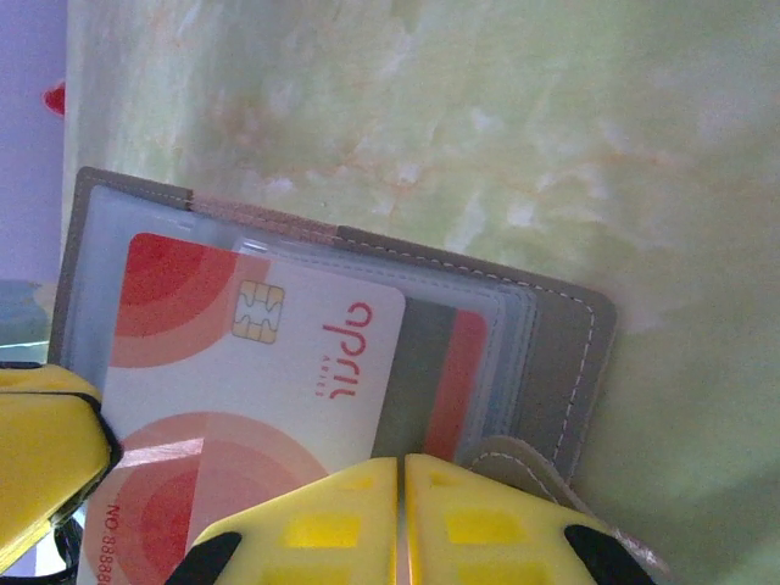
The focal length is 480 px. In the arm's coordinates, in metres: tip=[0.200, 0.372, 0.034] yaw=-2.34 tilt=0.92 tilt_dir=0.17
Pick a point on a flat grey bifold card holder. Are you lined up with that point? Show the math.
Flat grey bifold card holder: pixel (555, 354)
Going straight down, the gripper lands at: (470, 456)
Gap right in the picture ≈ 0.024 m
Gap up in the picture ≈ 0.024 m
Picture right, in the arm's axes = (cos(yaw), sin(yaw)) = (cos(-2.34), sin(-2.34)) = (-0.696, -0.718)
Picture up, in the arm's axes = (-sin(yaw), cos(yaw)) = (0.718, -0.696)
Move = gap right × picture right + gap up × picture up = 0.024 × (-0.696, -0.718) + 0.024 × (0.718, -0.696) = (0.001, -0.034) m
New position = tip + move = (0.200, 0.372) + (0.001, -0.034) = (0.201, 0.338) m
Length of the move = √(0.001² + (-0.034)²) = 0.034 m
Lined up (within 0.02 m)? 0.034 ≥ 0.02, so no
